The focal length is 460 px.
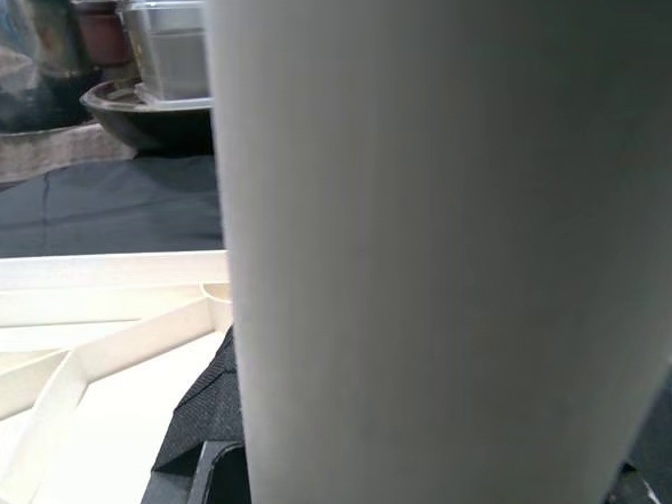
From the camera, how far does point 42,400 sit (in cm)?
20.7

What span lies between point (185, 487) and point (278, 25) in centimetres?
5.8

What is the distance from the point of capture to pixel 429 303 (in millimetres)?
46

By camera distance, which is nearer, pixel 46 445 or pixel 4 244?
pixel 46 445

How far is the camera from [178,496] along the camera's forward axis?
0.196ft

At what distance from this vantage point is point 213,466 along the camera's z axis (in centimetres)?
6.1

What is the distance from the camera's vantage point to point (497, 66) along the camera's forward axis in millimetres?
40

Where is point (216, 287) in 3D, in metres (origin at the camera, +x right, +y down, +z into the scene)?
(-0.073, 0.022, 0.281)

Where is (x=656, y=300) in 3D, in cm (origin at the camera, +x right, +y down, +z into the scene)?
(3.4, 0.5, 4.9)

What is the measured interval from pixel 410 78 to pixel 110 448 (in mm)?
224

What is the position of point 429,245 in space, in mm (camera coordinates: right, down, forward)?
(9, -1, 44)

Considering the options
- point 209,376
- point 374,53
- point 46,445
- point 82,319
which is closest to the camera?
point 374,53

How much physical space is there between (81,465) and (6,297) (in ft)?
0.48

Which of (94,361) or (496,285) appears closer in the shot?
(496,285)

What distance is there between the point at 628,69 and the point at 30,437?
240 mm

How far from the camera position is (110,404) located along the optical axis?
22.8 centimetres

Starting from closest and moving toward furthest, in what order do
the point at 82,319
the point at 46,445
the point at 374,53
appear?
the point at 374,53 → the point at 46,445 → the point at 82,319

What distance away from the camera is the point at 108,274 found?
30.3 centimetres

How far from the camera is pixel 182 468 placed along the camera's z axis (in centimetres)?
6.3

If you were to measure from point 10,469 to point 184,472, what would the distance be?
0.17 m

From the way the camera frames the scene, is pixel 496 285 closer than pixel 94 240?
Yes

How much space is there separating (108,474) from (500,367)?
0.671 feet

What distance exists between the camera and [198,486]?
0.06 metres
